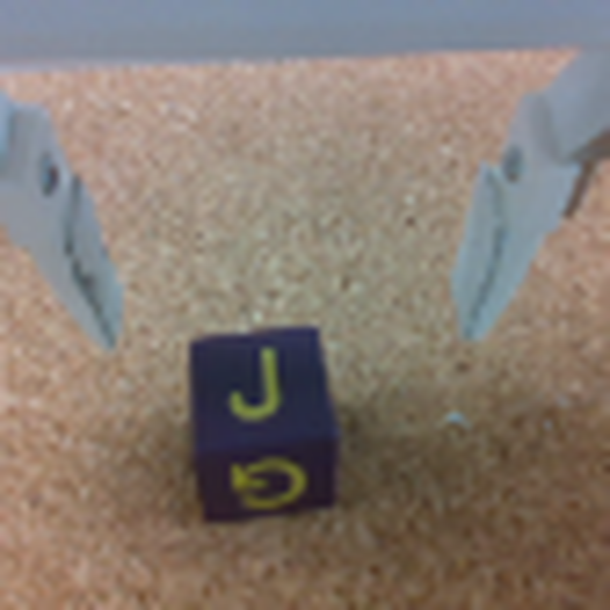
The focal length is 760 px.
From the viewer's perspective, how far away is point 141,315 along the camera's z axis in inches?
9.96

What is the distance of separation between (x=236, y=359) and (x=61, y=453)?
62 mm

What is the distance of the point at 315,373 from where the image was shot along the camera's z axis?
192mm

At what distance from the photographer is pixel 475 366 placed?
23.6 centimetres

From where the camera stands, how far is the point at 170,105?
0.340 m

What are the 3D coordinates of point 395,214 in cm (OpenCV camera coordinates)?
(3.1, -3.5, 28.6)

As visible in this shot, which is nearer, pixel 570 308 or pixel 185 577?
pixel 185 577

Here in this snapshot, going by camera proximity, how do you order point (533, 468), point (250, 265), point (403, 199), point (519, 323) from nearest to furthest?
point (533, 468), point (519, 323), point (250, 265), point (403, 199)

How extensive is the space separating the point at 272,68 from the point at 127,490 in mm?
224

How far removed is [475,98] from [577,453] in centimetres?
18.3

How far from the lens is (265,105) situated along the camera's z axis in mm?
339

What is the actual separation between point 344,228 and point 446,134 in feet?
0.243

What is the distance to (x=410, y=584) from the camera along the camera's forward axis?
0.622 feet

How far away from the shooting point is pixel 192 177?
0.304m

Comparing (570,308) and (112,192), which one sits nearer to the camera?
(570,308)

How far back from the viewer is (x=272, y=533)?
0.199 metres

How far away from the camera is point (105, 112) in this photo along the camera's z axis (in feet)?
1.104

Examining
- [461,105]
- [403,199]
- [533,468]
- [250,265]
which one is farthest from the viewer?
[461,105]

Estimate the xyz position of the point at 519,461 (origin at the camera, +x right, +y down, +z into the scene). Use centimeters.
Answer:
(5.7, 4.3, 21.3)

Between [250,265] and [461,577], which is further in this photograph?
[250,265]

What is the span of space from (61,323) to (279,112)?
0.462 feet

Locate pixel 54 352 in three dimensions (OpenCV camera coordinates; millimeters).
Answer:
(-81, 15, 242)

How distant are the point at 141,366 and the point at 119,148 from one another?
11.9cm
